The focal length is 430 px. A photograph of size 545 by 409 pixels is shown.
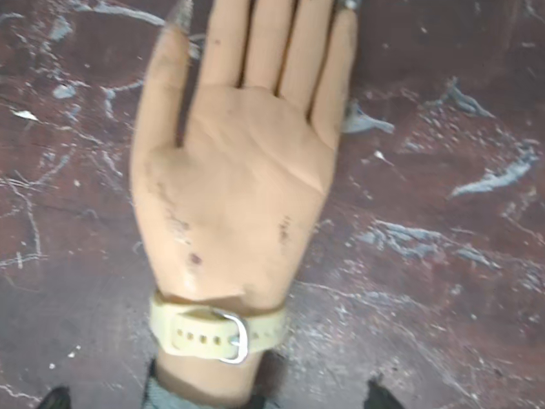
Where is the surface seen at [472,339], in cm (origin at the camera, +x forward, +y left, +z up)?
(22.1, -8.9, -5.6)

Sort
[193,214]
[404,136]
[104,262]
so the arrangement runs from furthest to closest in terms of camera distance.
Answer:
[104,262], [404,136], [193,214]

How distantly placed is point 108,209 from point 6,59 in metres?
0.100

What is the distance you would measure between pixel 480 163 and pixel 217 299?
0.423 ft

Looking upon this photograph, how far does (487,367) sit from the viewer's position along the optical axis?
8.74 inches

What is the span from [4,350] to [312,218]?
204 mm

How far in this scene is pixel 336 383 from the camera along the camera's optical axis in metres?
0.232

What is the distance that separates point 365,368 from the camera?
0.229m

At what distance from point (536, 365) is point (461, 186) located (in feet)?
0.267

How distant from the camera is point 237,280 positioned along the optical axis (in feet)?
0.594

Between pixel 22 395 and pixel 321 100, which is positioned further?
pixel 22 395

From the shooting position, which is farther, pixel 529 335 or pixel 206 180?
pixel 529 335

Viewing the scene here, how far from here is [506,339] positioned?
0.219 meters

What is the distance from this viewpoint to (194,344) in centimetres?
17.7

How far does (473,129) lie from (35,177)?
0.742 feet

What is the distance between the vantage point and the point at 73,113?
0.225 m

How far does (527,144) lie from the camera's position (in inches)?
8.04

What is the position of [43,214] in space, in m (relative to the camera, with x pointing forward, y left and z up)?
(0.236, 0.132, -0.005)

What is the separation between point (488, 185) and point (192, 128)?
5.27 inches

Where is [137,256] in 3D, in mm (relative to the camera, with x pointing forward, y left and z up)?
(233, 75, -26)

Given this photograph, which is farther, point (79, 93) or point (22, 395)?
point (22, 395)

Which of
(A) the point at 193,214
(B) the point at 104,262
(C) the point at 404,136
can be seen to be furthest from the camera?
(B) the point at 104,262

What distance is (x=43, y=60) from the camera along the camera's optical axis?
0.222 meters
